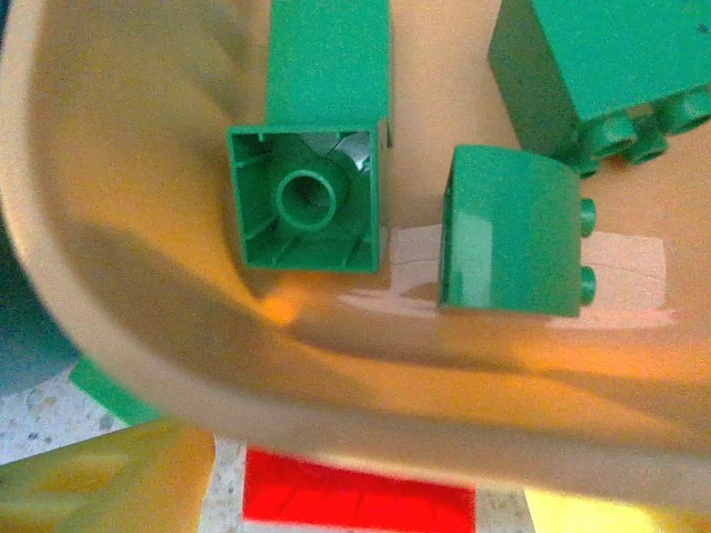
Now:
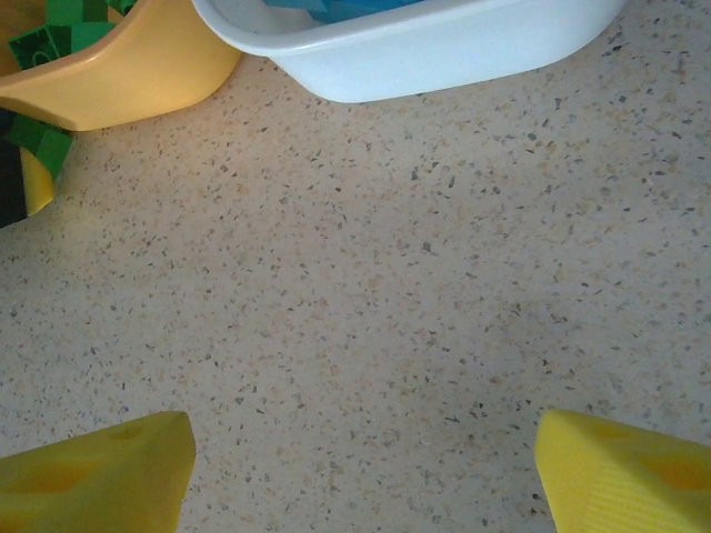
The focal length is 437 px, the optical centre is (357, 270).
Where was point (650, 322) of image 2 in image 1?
out of view
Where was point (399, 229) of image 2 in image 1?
out of view
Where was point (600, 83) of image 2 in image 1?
out of view
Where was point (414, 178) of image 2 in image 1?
out of view
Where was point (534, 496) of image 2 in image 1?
out of view
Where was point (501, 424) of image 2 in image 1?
out of view
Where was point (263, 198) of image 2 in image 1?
out of view
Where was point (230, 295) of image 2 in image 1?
out of view
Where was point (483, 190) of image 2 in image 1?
out of view
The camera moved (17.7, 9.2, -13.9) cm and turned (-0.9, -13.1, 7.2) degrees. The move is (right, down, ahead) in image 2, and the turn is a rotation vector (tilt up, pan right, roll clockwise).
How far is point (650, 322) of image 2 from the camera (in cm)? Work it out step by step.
Match in image 1: out of view, so can't triangulate
Estimated depth ≈ 14.8 cm
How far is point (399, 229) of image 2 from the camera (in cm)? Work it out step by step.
Match in image 1: out of view, so can't triangulate
Estimated depth ≈ 18.3 cm
